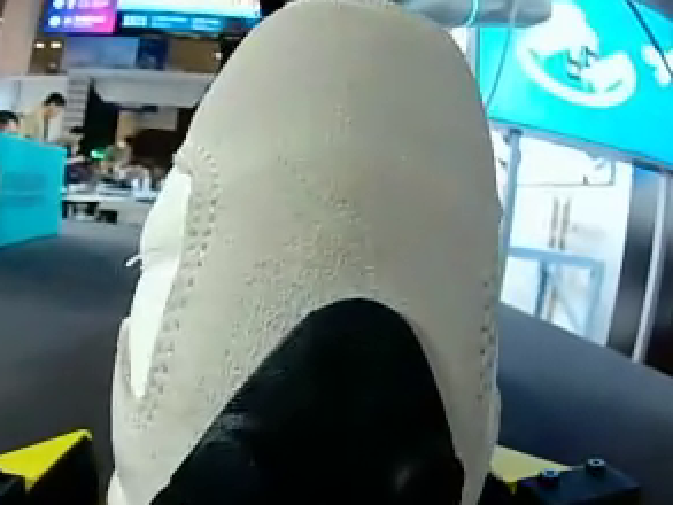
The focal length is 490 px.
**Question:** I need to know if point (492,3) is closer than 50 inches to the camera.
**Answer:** yes

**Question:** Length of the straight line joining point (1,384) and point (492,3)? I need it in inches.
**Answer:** 31.2 inches

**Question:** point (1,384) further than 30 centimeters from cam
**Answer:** no

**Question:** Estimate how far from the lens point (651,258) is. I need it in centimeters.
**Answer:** 172.5 centimeters

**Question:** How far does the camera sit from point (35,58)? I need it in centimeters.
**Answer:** 545.9 centimeters

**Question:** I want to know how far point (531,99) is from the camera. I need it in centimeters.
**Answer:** 148.2 centimeters

